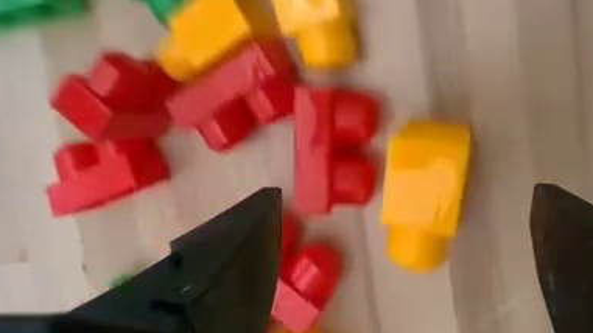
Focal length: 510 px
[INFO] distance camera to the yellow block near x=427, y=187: 201 millimetres.
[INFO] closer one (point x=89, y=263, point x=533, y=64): Point x=533, y=64.
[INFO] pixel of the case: Not visible.
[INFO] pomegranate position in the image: Pomegranate not found.
